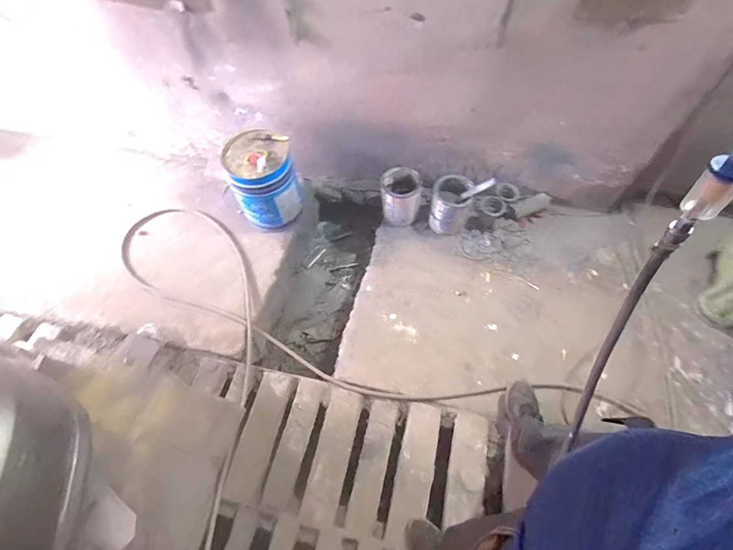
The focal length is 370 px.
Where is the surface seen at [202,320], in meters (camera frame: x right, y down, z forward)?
(-0.684, 0.191, 1.536)

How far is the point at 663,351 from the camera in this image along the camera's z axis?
4.791ft

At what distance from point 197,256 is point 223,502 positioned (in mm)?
1011

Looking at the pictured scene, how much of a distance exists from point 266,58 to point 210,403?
1.35 meters

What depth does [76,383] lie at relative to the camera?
1377mm

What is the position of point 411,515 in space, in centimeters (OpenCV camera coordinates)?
(14.3, 76.1, 116.6)

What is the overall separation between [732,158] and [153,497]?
1.58 m

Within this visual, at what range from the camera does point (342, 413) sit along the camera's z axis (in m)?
1.33

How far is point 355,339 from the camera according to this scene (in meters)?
1.43

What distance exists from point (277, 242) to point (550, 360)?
1.26 meters

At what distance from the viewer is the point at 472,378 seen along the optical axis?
4.435 feet

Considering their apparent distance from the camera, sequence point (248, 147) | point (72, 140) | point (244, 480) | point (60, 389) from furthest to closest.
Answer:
point (72, 140) → point (248, 147) → point (244, 480) → point (60, 389)

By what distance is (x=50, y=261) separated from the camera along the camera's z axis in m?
1.79

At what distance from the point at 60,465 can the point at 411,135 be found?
1.59 m

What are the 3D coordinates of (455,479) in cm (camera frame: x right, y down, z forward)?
(29.0, 66.7, 120.4)

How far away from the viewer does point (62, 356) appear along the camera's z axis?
147.5 cm

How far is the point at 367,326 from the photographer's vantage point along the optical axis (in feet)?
4.84

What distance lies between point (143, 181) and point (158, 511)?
1691mm

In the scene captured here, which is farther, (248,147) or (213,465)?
(248,147)

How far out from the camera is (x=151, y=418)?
1337 millimetres

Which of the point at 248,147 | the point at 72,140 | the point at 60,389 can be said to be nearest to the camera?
the point at 60,389

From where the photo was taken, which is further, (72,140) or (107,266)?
(72,140)

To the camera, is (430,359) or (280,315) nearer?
(430,359)
